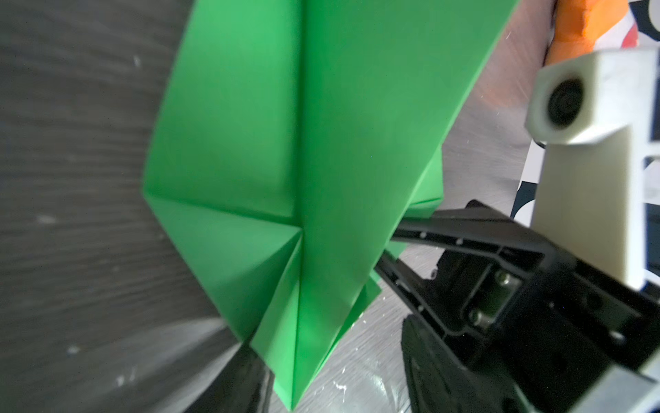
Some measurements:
From where the picture was taken, point column 601, row 289 is about 3.4 in away.
The image puts point column 81, row 360 at a depth of 2.4 in.
Between point column 81, row 360 and point column 544, row 123, the distance is 7.4 in.
Point column 272, row 389 and point column 601, row 289 are 5.1 in apart.
The distance from point column 333, row 363 to point column 459, row 227 is 4.5 in.
